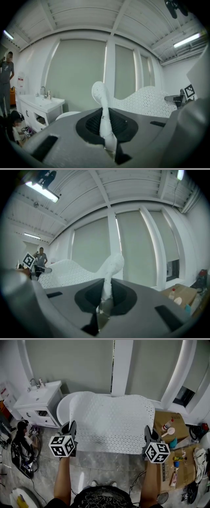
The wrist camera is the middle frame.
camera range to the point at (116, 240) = 107.2 centimeters
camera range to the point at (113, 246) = 106.8 centimeters
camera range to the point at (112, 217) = 119.5 centimeters
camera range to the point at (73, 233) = 180.0 centimeters
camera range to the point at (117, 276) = 92.2 centimeters
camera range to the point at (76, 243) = 165.8 centimeters
